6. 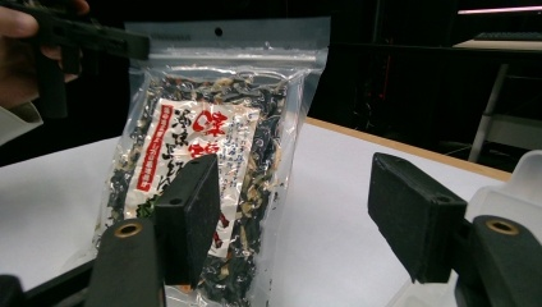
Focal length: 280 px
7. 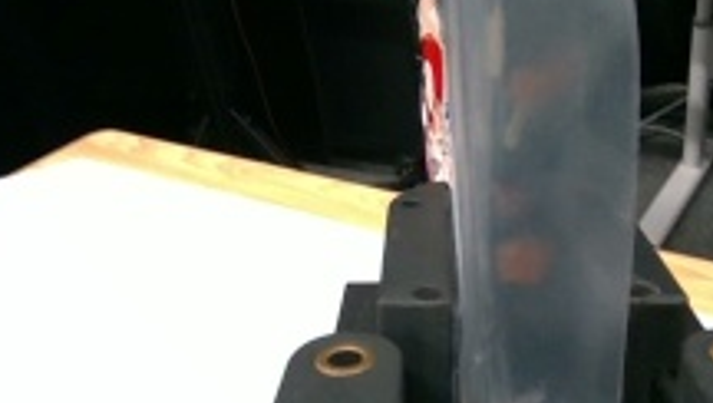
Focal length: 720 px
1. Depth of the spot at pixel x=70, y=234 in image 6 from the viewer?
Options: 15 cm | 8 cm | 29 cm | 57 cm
29 cm
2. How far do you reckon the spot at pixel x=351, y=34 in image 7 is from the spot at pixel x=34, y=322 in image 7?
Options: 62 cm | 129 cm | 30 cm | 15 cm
129 cm
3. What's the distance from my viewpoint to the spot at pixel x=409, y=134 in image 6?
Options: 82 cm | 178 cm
178 cm
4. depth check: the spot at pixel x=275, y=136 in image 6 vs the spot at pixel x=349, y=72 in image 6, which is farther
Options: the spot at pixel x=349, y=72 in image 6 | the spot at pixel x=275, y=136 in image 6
the spot at pixel x=349, y=72 in image 6
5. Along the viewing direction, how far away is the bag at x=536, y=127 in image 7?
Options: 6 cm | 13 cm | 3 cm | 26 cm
6 cm
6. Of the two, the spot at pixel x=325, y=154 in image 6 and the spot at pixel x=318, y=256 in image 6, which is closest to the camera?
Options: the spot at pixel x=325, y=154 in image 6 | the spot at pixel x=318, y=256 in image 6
the spot at pixel x=318, y=256 in image 6
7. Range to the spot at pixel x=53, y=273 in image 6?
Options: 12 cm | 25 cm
25 cm
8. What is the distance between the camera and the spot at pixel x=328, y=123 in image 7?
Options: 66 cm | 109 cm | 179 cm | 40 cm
179 cm
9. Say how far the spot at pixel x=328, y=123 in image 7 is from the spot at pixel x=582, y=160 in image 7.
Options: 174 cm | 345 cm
174 cm
